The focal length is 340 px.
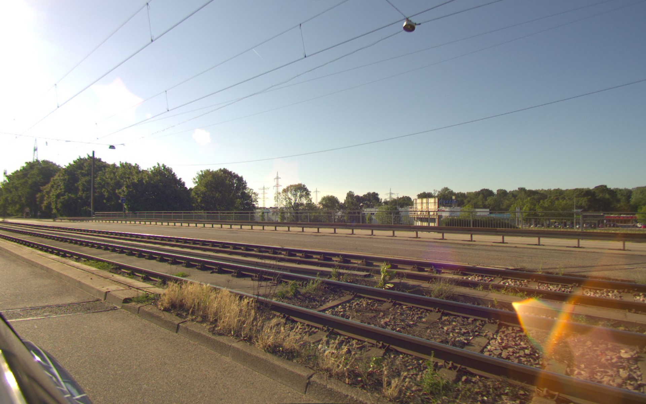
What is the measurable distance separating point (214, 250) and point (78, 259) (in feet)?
11.7

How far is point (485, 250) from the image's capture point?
12.2 meters

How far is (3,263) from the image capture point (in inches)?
355

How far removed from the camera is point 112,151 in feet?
108

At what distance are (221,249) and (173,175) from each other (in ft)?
174

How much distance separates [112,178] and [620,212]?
65.1m

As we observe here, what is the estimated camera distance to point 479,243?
48.0 ft

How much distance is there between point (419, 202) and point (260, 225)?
25061mm

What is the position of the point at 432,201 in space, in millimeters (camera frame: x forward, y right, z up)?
(40307, 13703, -76)

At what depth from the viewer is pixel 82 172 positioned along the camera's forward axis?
248ft

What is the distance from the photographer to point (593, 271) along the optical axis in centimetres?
784

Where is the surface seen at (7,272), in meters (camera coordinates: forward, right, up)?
(7.59, -7.01, -1.57)

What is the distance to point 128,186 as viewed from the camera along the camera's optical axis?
171 ft

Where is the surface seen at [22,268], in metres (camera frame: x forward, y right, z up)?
(7.99, -7.03, -1.57)

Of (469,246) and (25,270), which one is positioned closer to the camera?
(25,270)

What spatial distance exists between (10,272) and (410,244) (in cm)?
1324

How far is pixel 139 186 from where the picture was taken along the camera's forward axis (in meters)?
52.5

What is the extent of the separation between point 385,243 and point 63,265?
1169 cm

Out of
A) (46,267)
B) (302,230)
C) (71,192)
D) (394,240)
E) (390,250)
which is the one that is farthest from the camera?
(71,192)

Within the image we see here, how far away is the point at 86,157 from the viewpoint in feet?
261

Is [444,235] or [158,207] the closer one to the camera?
[444,235]

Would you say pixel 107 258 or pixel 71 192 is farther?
pixel 71 192

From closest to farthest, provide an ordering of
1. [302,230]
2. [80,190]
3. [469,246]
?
[469,246]
[302,230]
[80,190]
